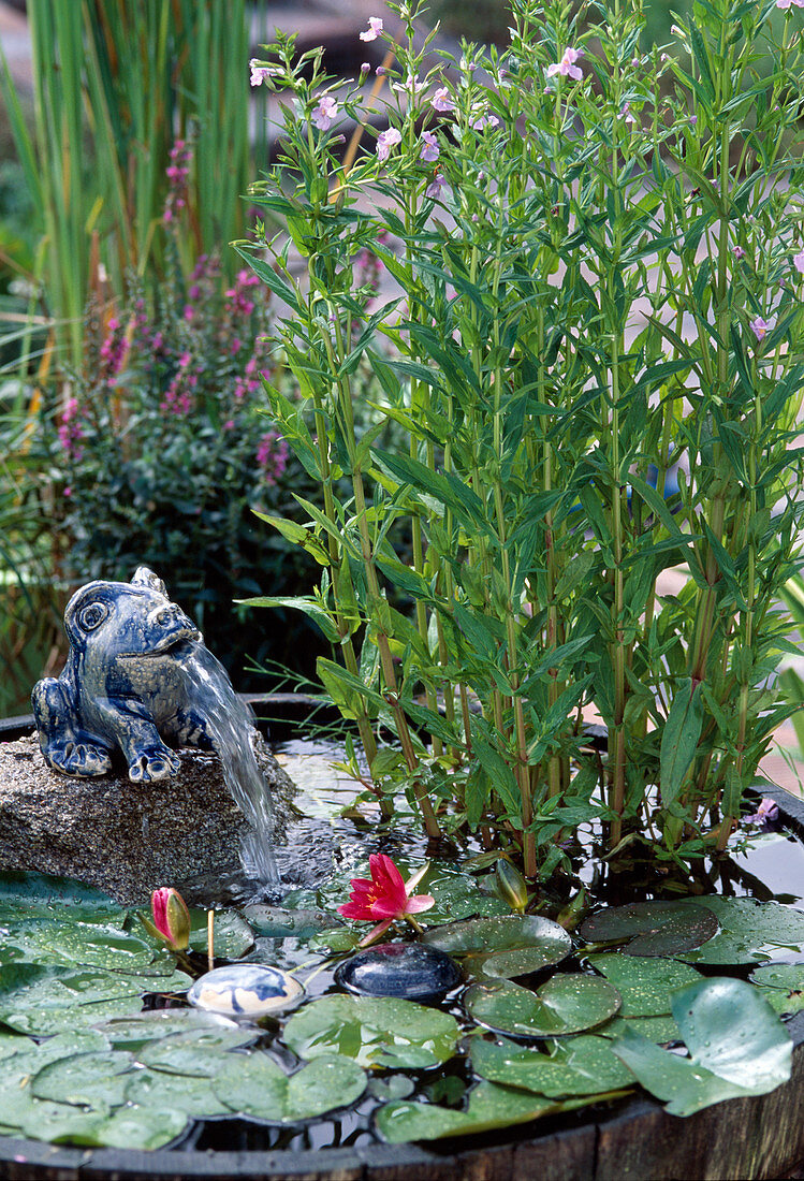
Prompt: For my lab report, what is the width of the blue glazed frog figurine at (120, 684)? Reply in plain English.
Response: The blue glazed frog figurine at (120, 684): about 0.4 feet.

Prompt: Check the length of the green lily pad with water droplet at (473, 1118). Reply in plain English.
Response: Around 0.5 feet long.

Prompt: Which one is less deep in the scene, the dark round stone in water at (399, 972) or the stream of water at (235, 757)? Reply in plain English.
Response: The nearer one is the dark round stone in water.

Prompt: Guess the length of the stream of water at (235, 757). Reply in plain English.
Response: Roughly 0.7 feet at its longest.

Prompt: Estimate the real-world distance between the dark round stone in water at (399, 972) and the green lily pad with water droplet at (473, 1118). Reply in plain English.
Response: Estimated: 0.6 feet.

